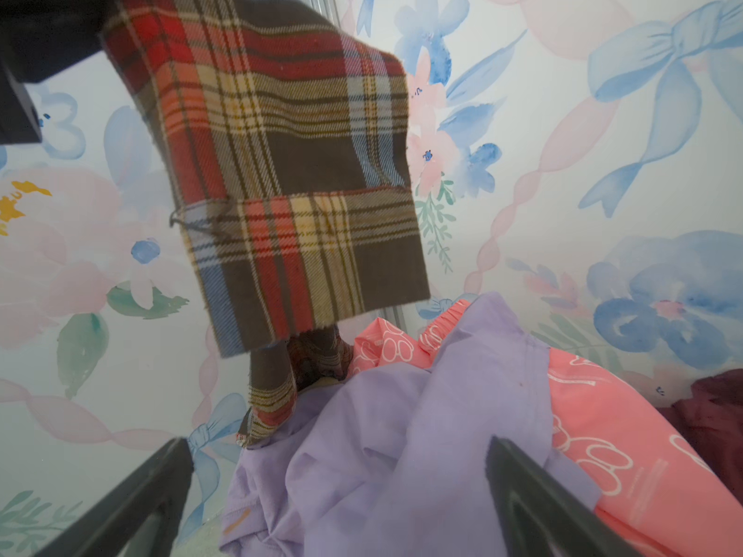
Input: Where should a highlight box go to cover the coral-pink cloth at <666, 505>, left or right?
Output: right
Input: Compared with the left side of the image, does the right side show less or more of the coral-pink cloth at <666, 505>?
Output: more
